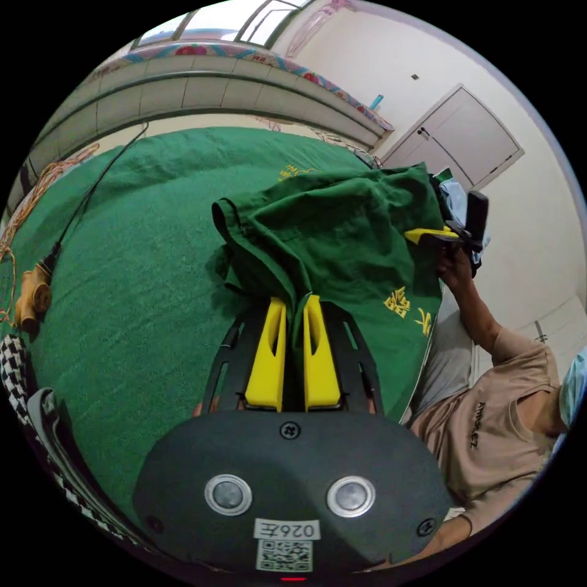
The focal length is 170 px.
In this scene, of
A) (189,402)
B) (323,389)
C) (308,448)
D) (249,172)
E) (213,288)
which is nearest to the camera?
(308,448)

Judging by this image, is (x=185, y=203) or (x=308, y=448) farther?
(x=185, y=203)

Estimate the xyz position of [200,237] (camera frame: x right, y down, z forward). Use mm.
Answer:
(-122, -78, 193)

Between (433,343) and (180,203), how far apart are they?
73.8cm

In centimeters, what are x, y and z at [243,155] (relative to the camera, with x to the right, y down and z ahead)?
(-11.7, -31.5, 29.1)

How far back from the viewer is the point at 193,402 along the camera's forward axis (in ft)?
0.442

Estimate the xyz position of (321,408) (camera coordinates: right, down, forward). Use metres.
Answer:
(0.011, 0.045, 0.061)

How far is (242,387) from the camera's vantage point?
6.4 cm

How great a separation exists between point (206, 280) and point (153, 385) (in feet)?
0.421

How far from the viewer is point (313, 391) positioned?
64 millimetres

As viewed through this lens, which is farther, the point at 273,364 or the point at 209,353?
the point at 209,353

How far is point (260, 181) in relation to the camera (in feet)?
0.940

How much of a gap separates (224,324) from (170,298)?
0.067 m

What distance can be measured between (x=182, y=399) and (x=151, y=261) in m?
0.156

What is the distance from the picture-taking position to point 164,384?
127mm

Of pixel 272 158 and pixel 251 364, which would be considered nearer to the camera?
pixel 251 364

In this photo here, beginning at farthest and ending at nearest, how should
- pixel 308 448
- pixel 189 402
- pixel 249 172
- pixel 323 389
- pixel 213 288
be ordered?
pixel 249 172
pixel 213 288
pixel 189 402
pixel 323 389
pixel 308 448

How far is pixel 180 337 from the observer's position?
0.149 m

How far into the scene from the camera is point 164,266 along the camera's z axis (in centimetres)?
16.2

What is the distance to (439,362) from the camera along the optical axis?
418 millimetres

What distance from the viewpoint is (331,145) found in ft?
1.804

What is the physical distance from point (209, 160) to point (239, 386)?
15.34 inches
